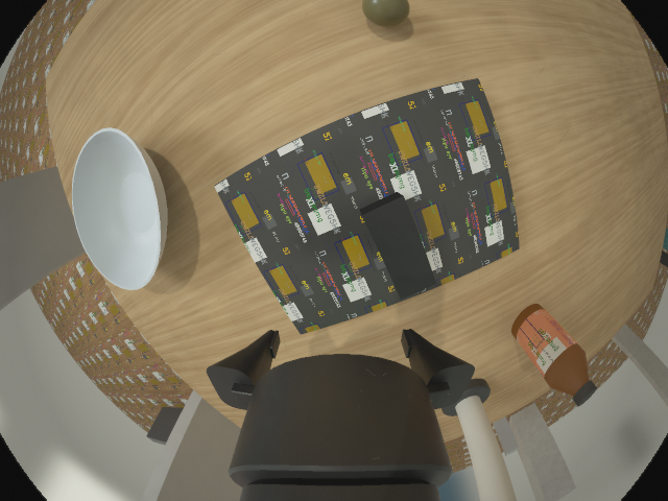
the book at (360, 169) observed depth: 6.8 inches
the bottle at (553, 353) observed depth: 6.6 inches
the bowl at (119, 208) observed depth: 8.1 inches
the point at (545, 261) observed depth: 8.5 inches
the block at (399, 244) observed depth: 6.7 inches
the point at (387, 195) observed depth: 7.0 inches
